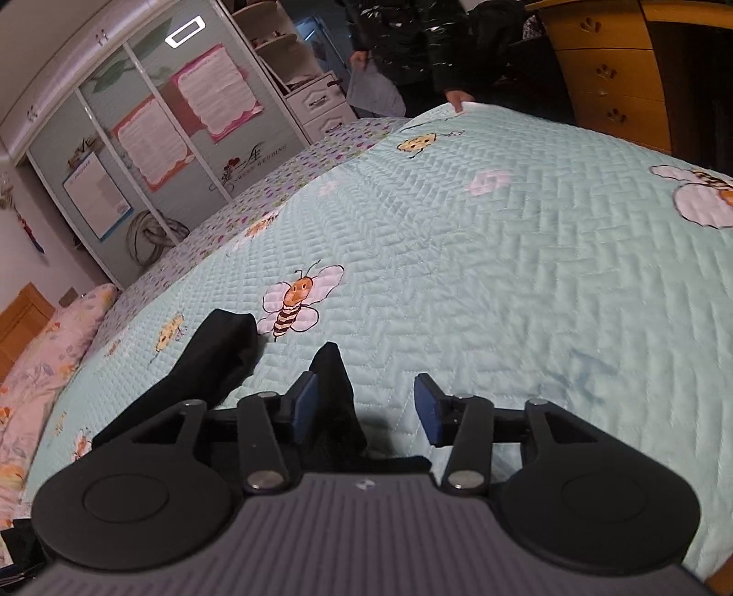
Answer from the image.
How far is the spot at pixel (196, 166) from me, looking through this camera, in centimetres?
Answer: Maybe 229.1cm.
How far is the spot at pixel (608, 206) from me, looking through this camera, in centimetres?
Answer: Maybe 25.4cm.
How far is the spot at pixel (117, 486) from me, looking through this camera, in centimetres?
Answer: Maybe 4.5cm.
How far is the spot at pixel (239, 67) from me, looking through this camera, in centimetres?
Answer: Maybe 200.8cm.
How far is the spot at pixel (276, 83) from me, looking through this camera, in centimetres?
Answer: Maybe 217.4cm.
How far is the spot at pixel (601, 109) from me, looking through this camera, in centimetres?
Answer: Maybe 84.7cm.
